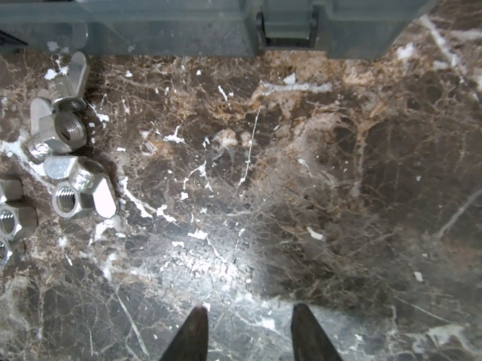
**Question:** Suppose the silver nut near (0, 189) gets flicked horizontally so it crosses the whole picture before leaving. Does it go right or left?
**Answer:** right

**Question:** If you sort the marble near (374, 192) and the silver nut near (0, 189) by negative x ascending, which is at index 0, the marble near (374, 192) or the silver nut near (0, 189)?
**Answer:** the marble

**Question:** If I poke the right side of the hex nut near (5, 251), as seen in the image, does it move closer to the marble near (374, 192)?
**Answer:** no

